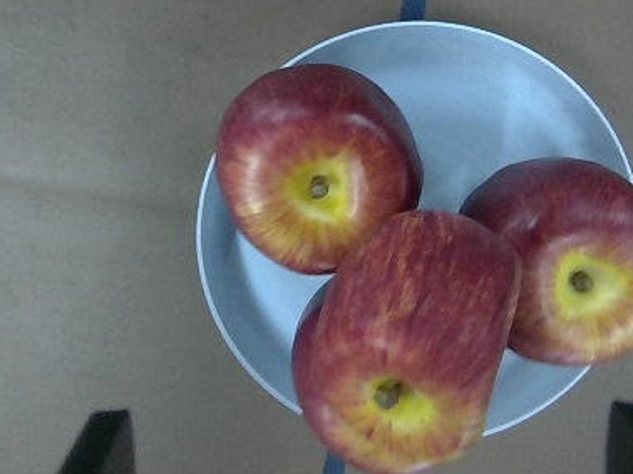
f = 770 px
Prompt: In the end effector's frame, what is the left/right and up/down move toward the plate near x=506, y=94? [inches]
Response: 2.7 inches right / 2.5 inches up.

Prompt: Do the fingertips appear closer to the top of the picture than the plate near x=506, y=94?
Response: No.

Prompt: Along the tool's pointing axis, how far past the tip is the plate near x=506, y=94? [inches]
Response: 6.6 inches.

